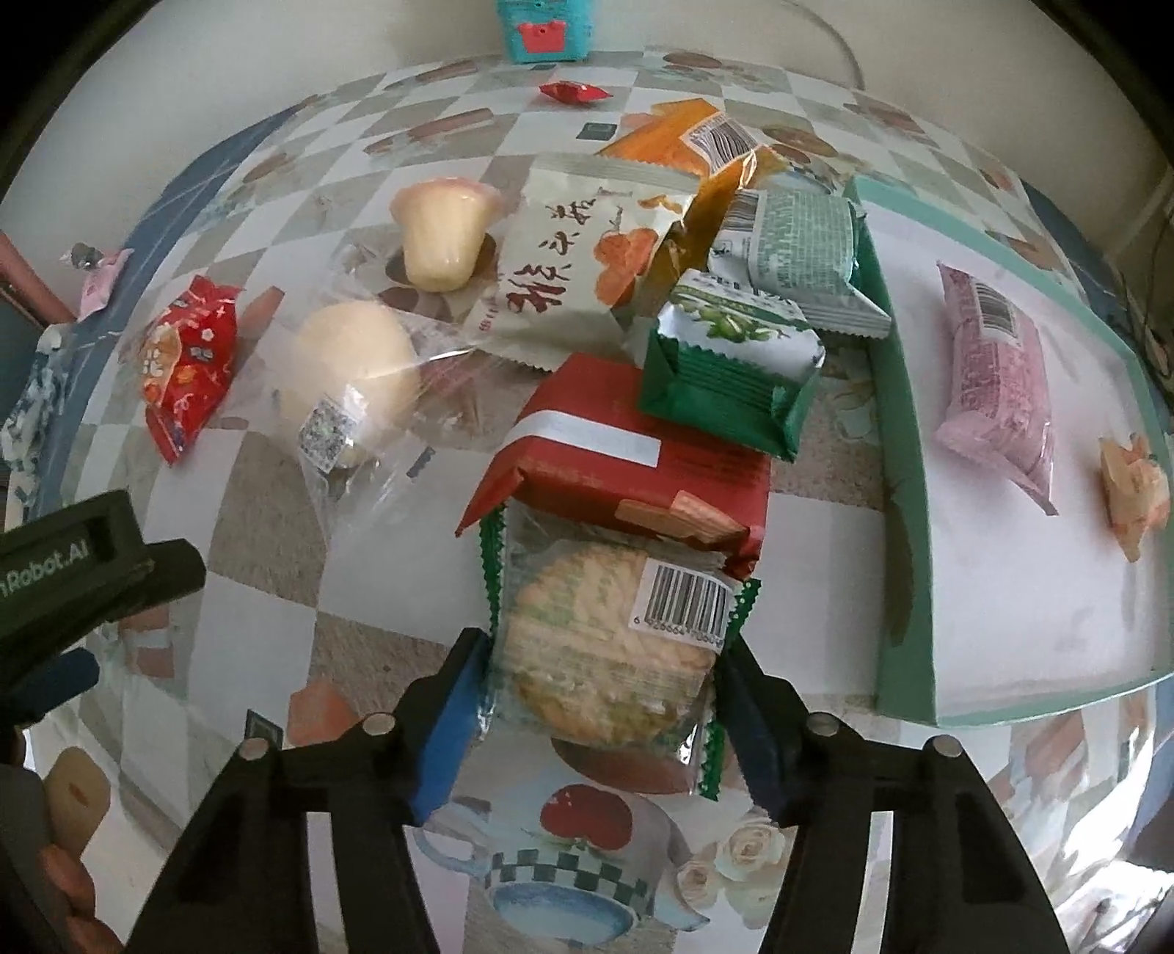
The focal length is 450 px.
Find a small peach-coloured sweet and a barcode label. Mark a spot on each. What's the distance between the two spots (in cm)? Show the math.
Small peach-coloured sweet: at (442, 216), depth ≈ 13.4 cm
Barcode label: at (679, 604), depth ≈ 10.4 cm
Gap in the image plane ≈ 15.3 cm
Depth gap = 13.4 − 10.4 = 3.0 cm
Straight-line distance = √(gap in the image plane² + depth gap²) = √(15.3² + 3.0²) = 15.6 cm
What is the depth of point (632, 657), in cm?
10.1
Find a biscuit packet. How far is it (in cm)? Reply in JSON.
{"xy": [588, 227], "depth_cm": 12.7}
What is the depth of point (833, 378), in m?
0.145
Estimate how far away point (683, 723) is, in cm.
9.9
